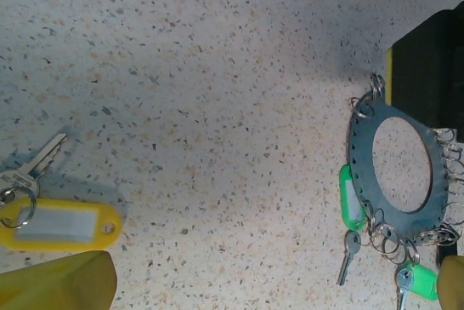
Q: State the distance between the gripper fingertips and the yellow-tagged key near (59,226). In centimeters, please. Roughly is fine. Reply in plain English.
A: From the fingertips, the distance to the yellow-tagged key near (59,226) comes to 11 centimeters.
